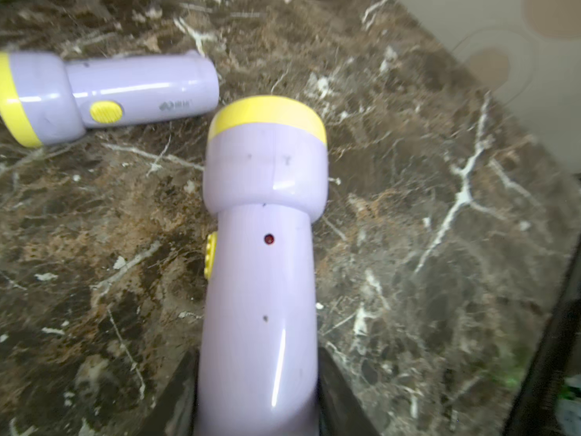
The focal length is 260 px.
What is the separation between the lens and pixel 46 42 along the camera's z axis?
16.7 cm

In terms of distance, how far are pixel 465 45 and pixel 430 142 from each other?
0.765 feet

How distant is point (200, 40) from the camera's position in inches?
8.65

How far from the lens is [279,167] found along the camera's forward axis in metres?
0.087

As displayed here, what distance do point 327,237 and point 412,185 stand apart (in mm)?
102

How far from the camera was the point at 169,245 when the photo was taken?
15.2cm

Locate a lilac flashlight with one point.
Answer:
[264,244]

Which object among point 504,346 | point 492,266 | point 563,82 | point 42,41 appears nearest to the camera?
point 42,41

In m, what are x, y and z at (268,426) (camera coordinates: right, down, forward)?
(-0.006, 0.048, 0.065)

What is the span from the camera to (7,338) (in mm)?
109

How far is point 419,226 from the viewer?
0.768 ft

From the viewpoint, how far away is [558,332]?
0.801 feet

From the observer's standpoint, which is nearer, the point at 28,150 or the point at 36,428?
the point at 36,428

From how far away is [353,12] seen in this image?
0.318m

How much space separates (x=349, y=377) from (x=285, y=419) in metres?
0.116

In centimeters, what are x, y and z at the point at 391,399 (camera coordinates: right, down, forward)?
(6.0, 10.4, 17.4)

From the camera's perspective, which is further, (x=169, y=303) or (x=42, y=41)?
(x=42, y=41)

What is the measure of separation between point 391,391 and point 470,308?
0.308 ft
